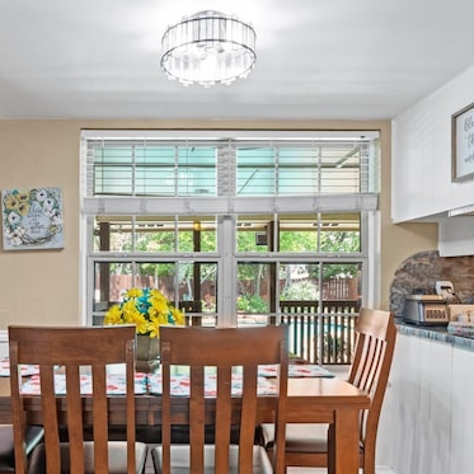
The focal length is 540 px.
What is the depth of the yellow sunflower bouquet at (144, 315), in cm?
248.8
